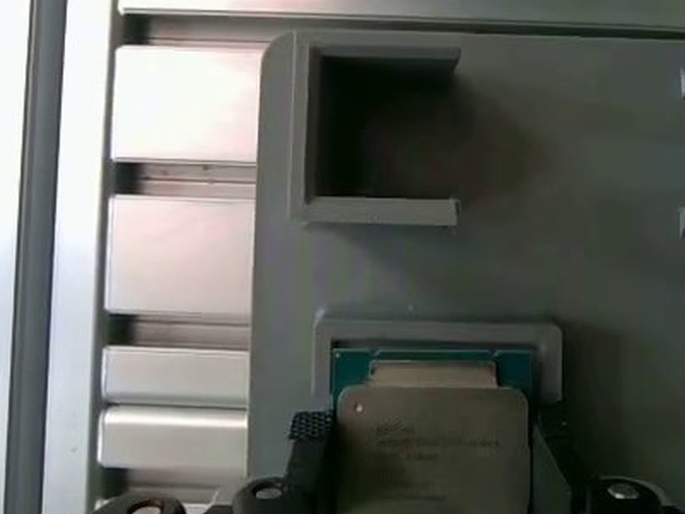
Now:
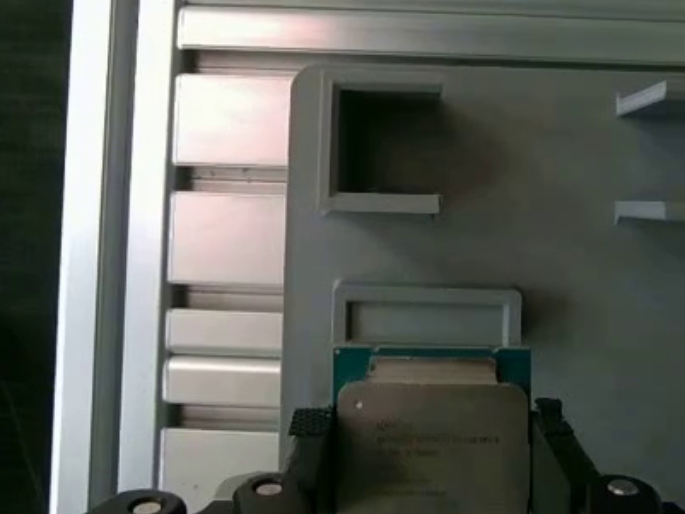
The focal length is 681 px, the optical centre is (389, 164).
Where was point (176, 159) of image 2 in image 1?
[116, 154]
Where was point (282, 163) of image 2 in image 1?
[251, 158]
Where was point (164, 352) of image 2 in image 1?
[100, 401]
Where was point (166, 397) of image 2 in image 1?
[101, 459]
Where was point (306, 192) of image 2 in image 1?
[277, 195]
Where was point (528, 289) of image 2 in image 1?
[569, 322]
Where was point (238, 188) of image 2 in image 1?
[196, 191]
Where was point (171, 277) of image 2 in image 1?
[109, 304]
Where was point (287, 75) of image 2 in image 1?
[258, 47]
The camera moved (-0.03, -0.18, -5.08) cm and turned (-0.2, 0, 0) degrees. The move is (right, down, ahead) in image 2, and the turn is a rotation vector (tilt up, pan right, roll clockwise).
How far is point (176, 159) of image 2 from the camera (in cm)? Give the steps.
Same point in image 1: (116, 154)
Lens distortion: small
With the camera's turn undone = (116, 154) rotated by (0.2, 0, 0) degrees = (116, 152)
Disparity in x = 116 - 176 = -60 px
Pixels from centre = 116 - 389 = -273 px
Depth = (focal length * move right - pixels from centre * move ahead) / disparity = (681 * (-0.03) - (-273) * (-5.08)) / (-60) = (-20.43 - 1386.84) / (-60) = -1407.27 / (-60) = 23.5 cm
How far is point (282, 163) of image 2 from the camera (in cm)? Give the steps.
Same point in image 1: (251, 158)
Lens distortion: small
With the camera's turn undone = (251, 158) rotated by (0.2, 0, 0) degrees = (251, 156)
Disparity in x = 251 - 282 = -31 px
Pixels from centre = 251 - 389 = -138 px
Depth = (focal length * move right - pixels from centre * move ahead) / disparity = (681 * (-0.03) - (-138) * (-5.08)) / (-31) = (-20.43 - 701.04) / (-31) = -721.47 / (-31) = 23.3 cm
